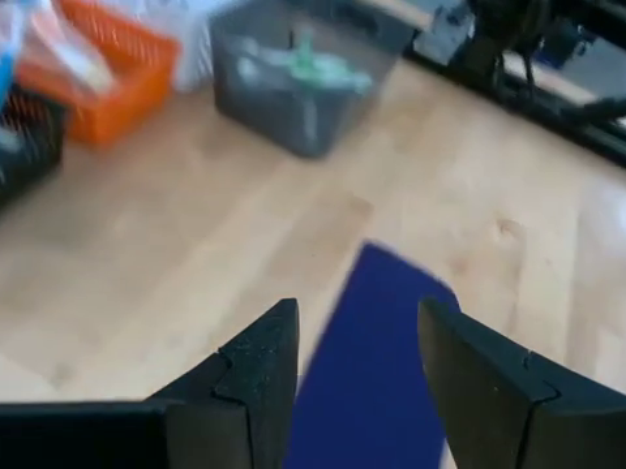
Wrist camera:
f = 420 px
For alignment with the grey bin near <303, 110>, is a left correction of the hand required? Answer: yes
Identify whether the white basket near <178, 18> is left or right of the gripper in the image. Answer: left
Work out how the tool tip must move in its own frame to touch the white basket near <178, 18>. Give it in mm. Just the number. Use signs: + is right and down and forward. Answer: [-125, -108, 288]
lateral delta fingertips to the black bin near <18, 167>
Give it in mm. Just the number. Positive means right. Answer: -201
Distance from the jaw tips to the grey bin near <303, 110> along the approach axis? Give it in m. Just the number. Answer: 0.268
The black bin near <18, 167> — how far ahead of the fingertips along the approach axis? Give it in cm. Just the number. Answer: 16.9
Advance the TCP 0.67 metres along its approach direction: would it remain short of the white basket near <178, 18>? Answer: no
